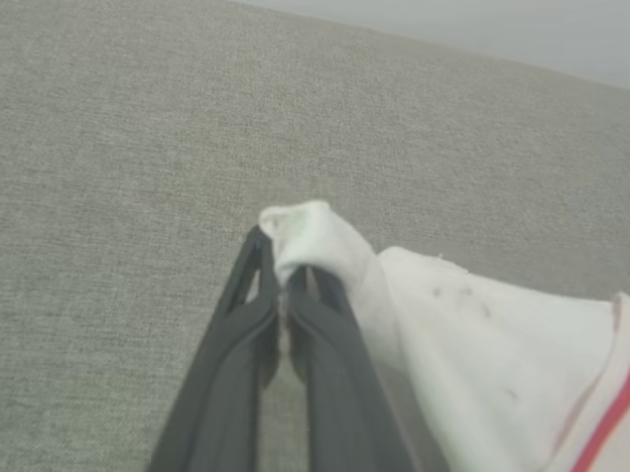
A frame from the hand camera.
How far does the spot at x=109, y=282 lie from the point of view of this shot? The spot at x=109, y=282 is at a depth of 7.0 inches.
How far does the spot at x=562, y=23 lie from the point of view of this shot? The spot at x=562, y=23 sits 22.6 inches from the camera.
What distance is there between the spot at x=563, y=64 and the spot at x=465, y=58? Going straight from the spot at x=563, y=64 to the spot at x=465, y=58 covers 12.5 inches.
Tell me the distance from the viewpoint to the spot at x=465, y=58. From the lens, the spot at x=465, y=58 is about 15.1 inches away.
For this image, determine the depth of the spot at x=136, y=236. The camera is separated from the spot at x=136, y=236 by 7.5 inches.
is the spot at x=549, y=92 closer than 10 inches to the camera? No
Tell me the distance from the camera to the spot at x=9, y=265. The distance between the camera and the spot at x=9, y=265 comes out to 6.8 inches.
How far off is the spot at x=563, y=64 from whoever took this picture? The distance from the camera to the spot at x=563, y=64 is 24.3 inches.
